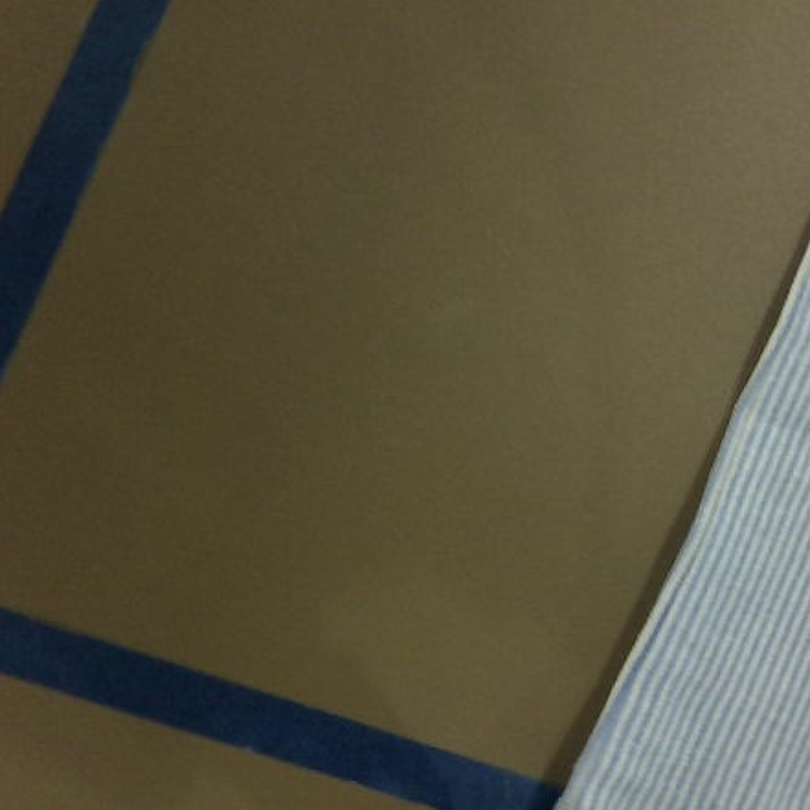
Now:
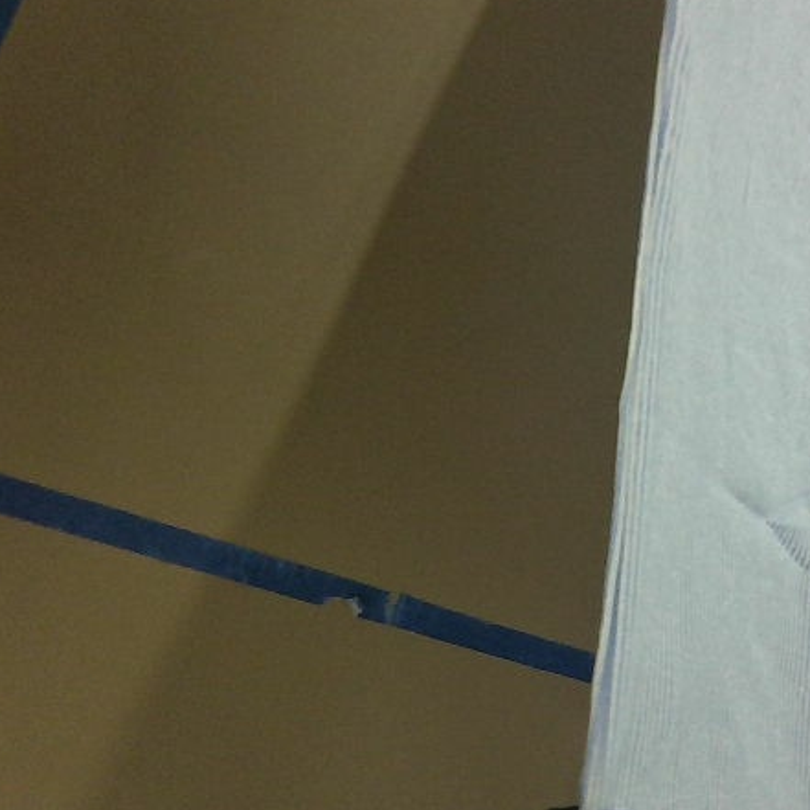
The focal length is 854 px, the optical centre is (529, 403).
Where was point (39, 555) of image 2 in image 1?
[225, 785]
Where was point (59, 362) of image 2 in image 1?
[264, 466]
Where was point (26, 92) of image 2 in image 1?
[224, 36]
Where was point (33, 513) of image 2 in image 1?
[218, 715]
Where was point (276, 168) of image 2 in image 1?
[596, 145]
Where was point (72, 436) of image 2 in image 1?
[280, 586]
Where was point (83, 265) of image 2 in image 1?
[303, 308]
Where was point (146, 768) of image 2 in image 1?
out of view
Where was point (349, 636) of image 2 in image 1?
out of view
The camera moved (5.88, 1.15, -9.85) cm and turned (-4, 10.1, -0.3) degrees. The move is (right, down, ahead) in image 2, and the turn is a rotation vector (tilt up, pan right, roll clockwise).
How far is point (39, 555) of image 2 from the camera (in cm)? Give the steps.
Same point in image 1: (225, 785)
Lens distortion: small
Corrected for the turn = (225, 785) rotated by (4, -10.1, 0.3) degrees = (52, 741)
Disparity in y = 741 - 555 = 186 px
Pixels from centre = 741 - 403 = 338 px
Depth = (focal length · move down - pixels from centre · move ahead) / disparity = (854 · 1.15 - 338 · (-9.85)) / 186 = (982.1 - (-3329.3)) / 186 = 4311.4 / 186 = 23.2 cm
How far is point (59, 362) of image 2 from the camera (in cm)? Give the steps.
Same point in image 1: (264, 466)
Lens distortion: small
Corrected for the turn = (264, 466) rotated by (4, -10.1, 0.3) degrees = (88, 407)
Disparity in y = 407 - 362 = 45 px
Pixels from centre = 407 - 403 = 4 px
Depth = (focal length · move down - pixels from centre · move ahead) / disparity = (854 · 1.15 - 4 · (-9.85)) / 45 = (982.1 - (-39.4)) / 45 = 1021.5 / 45 = 22.7 cm
